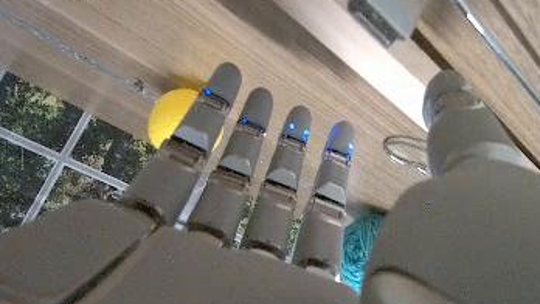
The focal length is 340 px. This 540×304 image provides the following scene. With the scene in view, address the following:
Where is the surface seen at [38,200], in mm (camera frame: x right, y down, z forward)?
(-345, 70, 558)

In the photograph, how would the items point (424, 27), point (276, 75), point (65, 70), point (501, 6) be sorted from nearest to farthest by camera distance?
point (501, 6), point (424, 27), point (276, 75), point (65, 70)

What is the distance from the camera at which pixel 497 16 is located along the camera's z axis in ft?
0.42

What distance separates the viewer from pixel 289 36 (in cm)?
19.5

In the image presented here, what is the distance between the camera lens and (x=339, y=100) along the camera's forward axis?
0.23 m

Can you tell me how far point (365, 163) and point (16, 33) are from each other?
0.37 metres

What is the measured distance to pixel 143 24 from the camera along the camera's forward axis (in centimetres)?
25.5

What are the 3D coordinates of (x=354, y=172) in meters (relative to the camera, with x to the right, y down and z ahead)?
(0.090, 0.020, 0.351)

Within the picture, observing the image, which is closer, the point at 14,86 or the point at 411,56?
the point at 411,56

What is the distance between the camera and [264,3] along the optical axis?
17.9cm

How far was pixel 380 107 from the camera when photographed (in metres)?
0.22

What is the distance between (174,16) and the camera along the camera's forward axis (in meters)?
0.23

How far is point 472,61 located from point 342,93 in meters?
0.09

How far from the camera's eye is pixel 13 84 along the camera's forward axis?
0.56 metres

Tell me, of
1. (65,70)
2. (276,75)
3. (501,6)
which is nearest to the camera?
(501,6)

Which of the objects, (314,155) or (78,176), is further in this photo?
(78,176)

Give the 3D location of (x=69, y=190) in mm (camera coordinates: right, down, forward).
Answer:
(-311, 57, 577)

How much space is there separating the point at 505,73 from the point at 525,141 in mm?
61

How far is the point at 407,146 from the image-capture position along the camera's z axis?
9.65 inches

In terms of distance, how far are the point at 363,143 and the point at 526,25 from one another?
15.8 cm

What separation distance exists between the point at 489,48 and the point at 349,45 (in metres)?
0.06

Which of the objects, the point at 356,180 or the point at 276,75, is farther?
the point at 356,180
